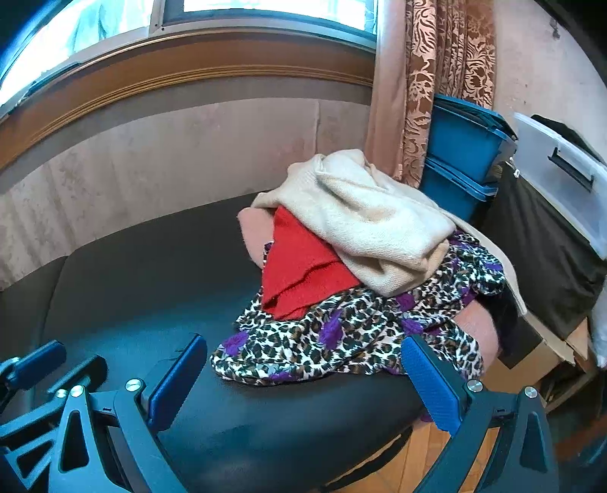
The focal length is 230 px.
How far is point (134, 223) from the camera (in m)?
0.455
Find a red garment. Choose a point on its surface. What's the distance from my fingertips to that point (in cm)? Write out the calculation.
Where the fingertips would meet: pixel (303, 326), depth ≈ 12.9 cm
Red garment: pixel (304, 271), depth ≈ 25.4 cm
Ahead = object depth - fingertip depth = 25.4 - 12.9 = 12.5 cm
Right of the fingertips ≈ 0.2 cm
Down from the fingertips ≈ -2.7 cm
Straight-line distance = √(ahead² + right² + down²) = √(12.5² + 0.2² + (-2.7)²) = 12.8 cm
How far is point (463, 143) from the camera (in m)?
0.478
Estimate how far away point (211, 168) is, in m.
0.496
